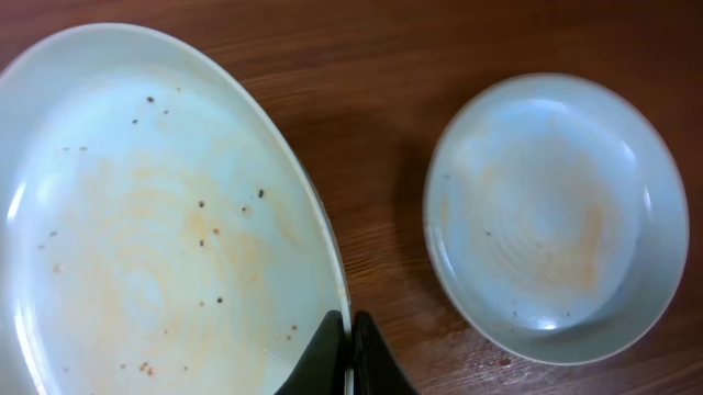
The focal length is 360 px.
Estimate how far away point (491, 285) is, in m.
0.23
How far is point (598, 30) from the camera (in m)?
0.27
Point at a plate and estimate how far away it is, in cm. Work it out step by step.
Pixel: (557, 212)
Endpoints: (556, 75), (556, 363)
Apparent size = 363 - 75 = 288 px
Physical size ~ 19.5 cm
Depth = focal length * physical size / apparent size = 360 * 19.5 / 288 = 24.4 cm
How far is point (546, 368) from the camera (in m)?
0.24
